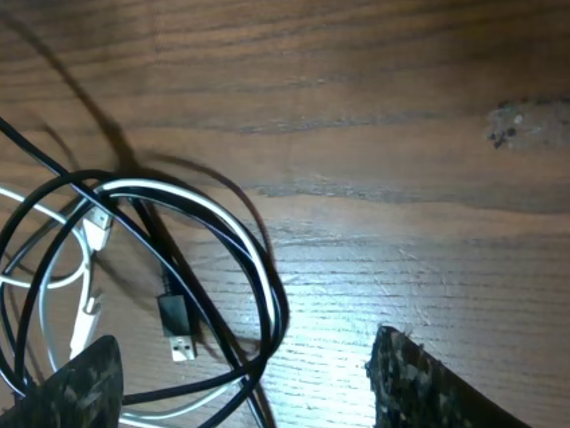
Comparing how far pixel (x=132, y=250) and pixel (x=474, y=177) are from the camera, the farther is pixel (x=132, y=250).
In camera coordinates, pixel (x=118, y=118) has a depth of 0.20 meters.
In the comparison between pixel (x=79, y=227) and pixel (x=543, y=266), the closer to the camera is pixel (x=543, y=266).
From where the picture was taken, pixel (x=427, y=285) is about 0.18 meters away.
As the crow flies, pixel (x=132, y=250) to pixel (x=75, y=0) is 0.12 meters.
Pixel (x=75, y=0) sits 0.19 meters from the camera.
